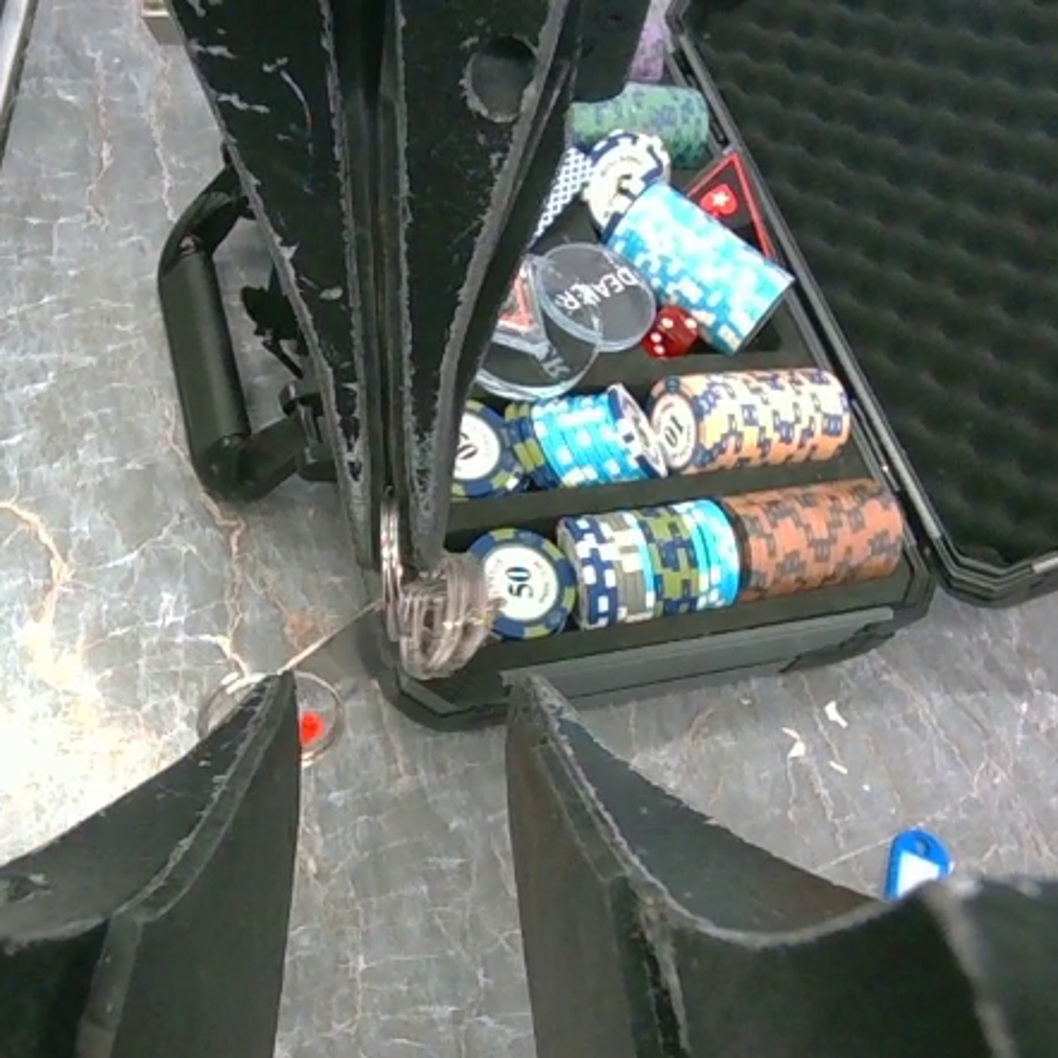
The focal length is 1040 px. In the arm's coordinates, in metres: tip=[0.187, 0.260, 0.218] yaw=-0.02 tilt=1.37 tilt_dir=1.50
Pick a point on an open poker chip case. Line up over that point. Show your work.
Open poker chip case: pixel (700, 642)
Spot straight below the gripper: (260, 924)
Offset right in the image: about 0.135 m
Offset up in the image: about 0.087 m
Image right, in the arm's axes = (cos(yaw), sin(yaw)) = (cos(-0.02), sin(-0.02)) = (1.000, -0.020)
Image up, in the arm's axes = (-sin(yaw), cos(yaw)) = (0.020, 1.000)
Move = offset right * image right + offset up * image up = 0.135 * (1.000, -0.020) + 0.087 * (0.020, 1.000) = (0.137, 0.084) m
Goal = tip + move = (0.187, 0.260) + (0.137, 0.084) = (0.324, 0.344) m
Distance to move = sqrt(0.137^2 + 0.084^2) = 0.161 m
Lined up before moving (within 0.02 m)? 0.161 >= 0.02, so no
